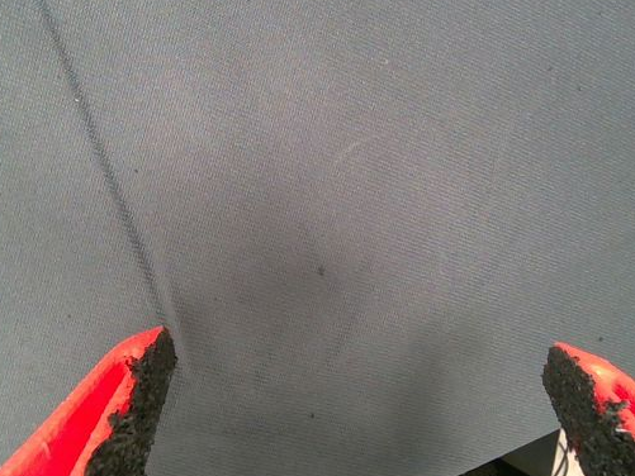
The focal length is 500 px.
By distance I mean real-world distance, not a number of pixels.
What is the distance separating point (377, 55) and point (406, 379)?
102mm

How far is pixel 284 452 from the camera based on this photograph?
0.15 metres

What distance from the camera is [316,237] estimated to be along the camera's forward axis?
14.9 cm

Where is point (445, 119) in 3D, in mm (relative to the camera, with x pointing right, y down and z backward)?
(40, -37, -155)

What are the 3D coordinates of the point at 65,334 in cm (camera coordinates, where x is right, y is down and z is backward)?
(-7.0, 2.7, -13.6)

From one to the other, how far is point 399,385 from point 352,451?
0.03m

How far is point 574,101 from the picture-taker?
16.4cm

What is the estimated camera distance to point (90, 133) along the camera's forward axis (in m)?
0.13

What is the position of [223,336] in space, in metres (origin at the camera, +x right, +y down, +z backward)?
(-0.028, 0.029, -0.146)

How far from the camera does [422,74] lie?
0.497 feet

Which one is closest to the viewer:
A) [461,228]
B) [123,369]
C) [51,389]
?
[123,369]

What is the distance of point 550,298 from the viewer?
0.554 ft

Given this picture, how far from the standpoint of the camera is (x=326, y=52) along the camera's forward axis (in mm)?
144

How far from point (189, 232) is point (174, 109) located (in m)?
0.04

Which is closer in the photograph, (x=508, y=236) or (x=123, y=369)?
(x=123, y=369)

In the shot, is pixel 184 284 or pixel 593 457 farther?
pixel 184 284

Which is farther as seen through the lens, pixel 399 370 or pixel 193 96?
pixel 399 370

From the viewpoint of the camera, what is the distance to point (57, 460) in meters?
0.07

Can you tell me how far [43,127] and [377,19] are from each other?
0.10 m

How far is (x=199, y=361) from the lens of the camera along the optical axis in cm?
14.5

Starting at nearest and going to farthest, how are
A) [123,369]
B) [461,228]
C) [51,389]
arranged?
1. [123,369]
2. [51,389]
3. [461,228]

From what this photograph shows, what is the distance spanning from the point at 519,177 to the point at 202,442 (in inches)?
5.15

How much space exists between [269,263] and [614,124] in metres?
0.13
